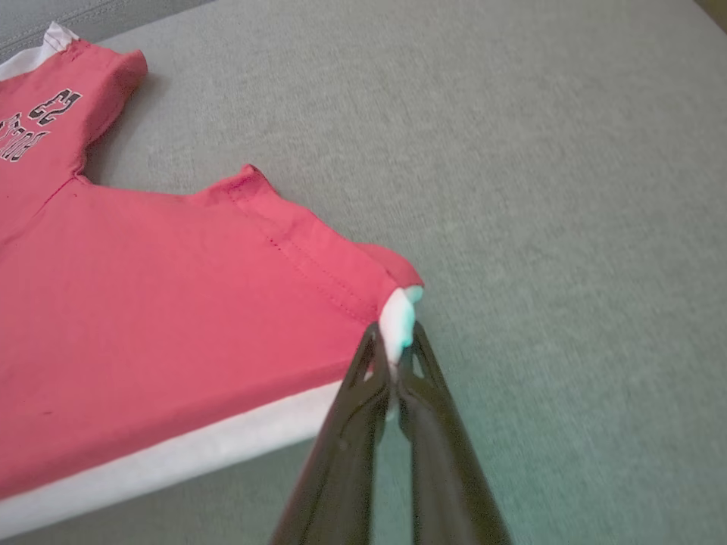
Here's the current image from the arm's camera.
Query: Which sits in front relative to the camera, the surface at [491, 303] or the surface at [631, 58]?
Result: the surface at [491, 303]
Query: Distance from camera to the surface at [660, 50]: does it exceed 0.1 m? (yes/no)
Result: yes
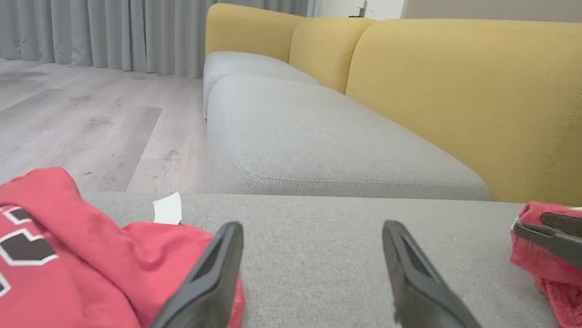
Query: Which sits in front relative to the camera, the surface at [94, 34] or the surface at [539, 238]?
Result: the surface at [539, 238]
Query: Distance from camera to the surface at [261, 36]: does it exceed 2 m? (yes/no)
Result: yes
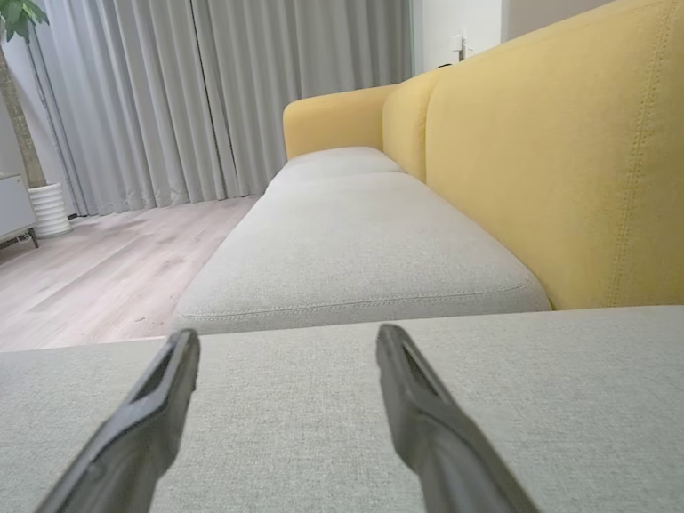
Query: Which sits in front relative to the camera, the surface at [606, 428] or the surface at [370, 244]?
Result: the surface at [606, 428]
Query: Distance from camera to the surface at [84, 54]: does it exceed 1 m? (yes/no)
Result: yes
